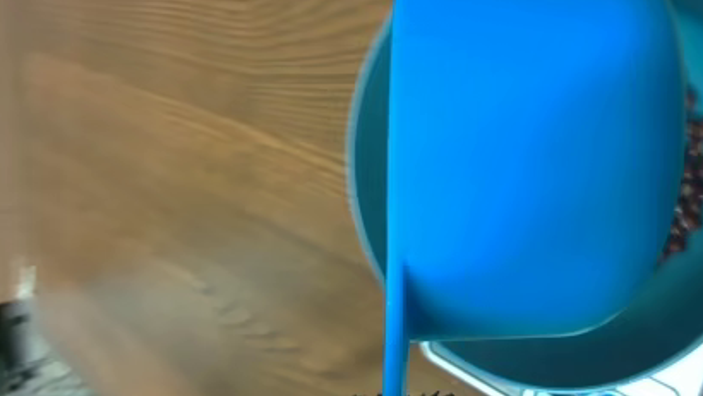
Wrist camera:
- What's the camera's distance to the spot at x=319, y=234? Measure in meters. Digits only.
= 0.420
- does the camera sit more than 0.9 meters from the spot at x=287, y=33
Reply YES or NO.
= NO
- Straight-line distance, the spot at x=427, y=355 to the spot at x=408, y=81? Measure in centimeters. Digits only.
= 30.1
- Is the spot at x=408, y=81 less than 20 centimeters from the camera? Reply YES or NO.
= YES
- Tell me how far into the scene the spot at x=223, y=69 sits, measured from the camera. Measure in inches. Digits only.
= 19.1
